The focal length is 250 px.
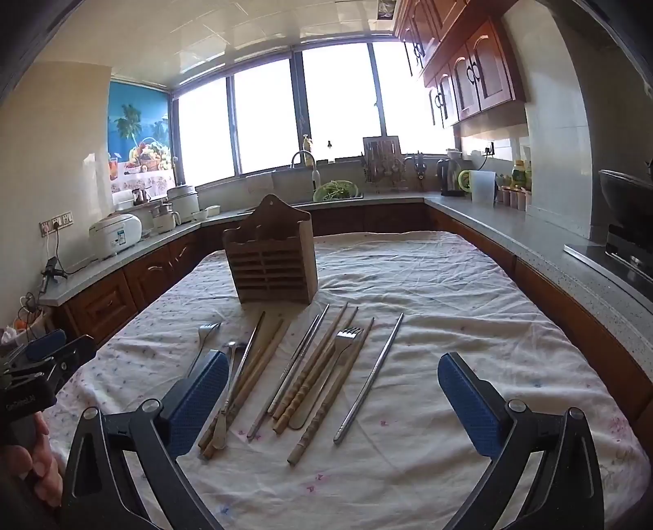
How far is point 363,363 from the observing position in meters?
0.272

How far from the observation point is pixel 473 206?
35.11 inches

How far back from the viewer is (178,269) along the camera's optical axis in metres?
1.283

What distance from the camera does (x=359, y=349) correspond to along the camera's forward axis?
0.970 ft

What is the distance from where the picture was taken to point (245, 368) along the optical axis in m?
0.280

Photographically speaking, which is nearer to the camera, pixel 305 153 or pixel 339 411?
pixel 339 411

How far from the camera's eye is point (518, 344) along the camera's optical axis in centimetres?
24.3

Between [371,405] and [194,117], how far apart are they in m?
2.748

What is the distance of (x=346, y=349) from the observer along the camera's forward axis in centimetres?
29.8

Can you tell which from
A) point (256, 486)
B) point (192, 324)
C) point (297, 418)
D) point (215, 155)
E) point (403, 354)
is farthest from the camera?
point (215, 155)

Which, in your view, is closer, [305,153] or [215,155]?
[305,153]

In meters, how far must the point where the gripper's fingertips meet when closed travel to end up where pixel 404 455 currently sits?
0.122

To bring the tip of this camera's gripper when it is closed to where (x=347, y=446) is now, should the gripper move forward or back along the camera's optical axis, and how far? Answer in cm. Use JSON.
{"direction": "forward", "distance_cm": 4.7}

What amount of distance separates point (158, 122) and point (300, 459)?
8.901 ft

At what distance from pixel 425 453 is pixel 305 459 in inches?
3.83

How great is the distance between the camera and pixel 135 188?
1.480 m

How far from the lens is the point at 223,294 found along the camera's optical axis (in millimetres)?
486

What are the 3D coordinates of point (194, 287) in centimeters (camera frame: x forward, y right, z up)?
(55.1, -33.7, -1.8)

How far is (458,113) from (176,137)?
2.474 meters

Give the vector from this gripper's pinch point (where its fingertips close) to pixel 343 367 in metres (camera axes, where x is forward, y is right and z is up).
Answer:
(0.137, 0.012, -0.061)

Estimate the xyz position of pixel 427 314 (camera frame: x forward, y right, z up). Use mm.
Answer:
(338, 135, -50)

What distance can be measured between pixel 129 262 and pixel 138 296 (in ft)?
0.560

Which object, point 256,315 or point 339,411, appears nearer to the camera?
point 339,411

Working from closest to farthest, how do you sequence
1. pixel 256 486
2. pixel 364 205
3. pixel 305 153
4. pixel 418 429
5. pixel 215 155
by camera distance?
pixel 256 486, pixel 418 429, pixel 364 205, pixel 305 153, pixel 215 155

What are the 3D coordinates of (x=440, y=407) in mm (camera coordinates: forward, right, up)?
(197, 101, -119)

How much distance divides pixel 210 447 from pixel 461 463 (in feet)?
0.710

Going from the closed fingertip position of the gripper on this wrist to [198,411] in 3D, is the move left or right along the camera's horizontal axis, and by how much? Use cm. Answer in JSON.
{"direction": "left", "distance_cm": 5.0}
